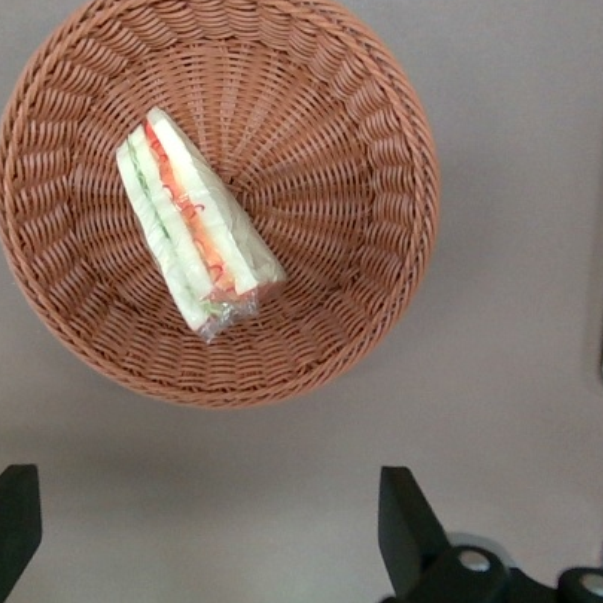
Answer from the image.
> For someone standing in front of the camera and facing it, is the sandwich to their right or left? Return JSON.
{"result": "right"}
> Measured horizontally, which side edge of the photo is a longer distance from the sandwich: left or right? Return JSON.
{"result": "right"}
